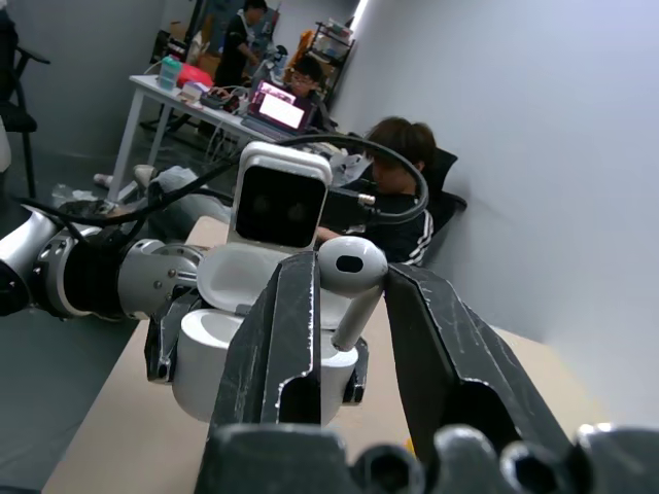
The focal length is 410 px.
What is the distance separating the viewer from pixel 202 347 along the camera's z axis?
0.437ft

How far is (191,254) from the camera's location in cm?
28.2

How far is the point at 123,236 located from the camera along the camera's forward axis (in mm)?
285

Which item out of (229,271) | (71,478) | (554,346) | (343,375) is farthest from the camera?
(554,346)

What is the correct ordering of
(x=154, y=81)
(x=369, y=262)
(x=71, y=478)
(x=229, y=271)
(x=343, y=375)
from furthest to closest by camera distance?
(x=154, y=81) → (x=71, y=478) → (x=229, y=271) → (x=343, y=375) → (x=369, y=262)

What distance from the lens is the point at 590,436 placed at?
4.8 cm

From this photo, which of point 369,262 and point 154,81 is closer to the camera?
point 369,262

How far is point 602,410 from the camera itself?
68.1 centimetres

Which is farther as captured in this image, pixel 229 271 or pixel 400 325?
pixel 229 271

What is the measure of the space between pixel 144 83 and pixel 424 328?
1.805 m

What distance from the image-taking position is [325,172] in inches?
7.77

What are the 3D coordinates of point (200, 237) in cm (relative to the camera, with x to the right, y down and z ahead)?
(-18.1, -1.4, 59.8)

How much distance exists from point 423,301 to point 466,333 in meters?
0.011

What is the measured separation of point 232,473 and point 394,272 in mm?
61

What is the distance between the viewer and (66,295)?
0.276m

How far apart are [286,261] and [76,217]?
243 millimetres

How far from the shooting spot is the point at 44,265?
26.8 centimetres

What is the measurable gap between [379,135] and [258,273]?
1129mm

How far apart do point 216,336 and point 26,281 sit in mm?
193

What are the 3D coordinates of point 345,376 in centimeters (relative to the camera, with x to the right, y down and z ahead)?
(0.8, 4.5, 14.1)

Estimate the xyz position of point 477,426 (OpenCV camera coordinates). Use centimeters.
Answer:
(2.3, 2.7, 6.1)

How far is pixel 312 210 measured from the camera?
202 millimetres

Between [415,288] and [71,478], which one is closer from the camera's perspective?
[415,288]
